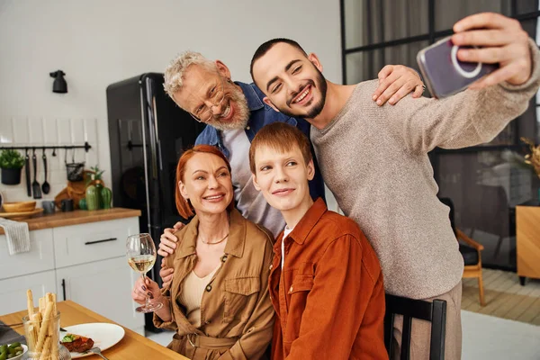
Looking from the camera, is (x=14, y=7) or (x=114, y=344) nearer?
(x=114, y=344)

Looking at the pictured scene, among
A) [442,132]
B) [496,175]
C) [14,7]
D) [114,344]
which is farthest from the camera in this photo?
[496,175]

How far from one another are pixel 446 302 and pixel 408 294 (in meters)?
0.11

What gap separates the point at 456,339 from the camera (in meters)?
1.48

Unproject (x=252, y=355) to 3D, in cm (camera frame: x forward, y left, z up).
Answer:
(153, 6, -59)

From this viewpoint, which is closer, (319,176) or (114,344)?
(114,344)

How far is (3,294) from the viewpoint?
272cm

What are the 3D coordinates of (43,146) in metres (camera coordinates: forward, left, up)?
(3.50, 1.73, 0.26)

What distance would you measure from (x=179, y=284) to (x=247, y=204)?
0.49 m

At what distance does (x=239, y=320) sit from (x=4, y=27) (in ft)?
9.71

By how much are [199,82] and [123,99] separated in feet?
6.49

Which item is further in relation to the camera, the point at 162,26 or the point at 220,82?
the point at 162,26

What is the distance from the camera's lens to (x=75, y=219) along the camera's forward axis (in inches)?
119

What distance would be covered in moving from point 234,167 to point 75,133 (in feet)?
7.06

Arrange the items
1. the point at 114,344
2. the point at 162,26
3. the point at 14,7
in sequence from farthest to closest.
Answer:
the point at 162,26
the point at 14,7
the point at 114,344

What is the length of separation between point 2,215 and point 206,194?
1.98 m

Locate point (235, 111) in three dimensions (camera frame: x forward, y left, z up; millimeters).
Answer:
(1925, 145, 289)

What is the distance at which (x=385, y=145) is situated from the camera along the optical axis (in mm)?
1350

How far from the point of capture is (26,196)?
3.43m

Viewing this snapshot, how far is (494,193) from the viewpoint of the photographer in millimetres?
4883

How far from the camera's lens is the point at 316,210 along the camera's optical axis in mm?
1417

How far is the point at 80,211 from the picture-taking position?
11.4 ft

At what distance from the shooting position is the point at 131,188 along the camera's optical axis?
3.59 meters
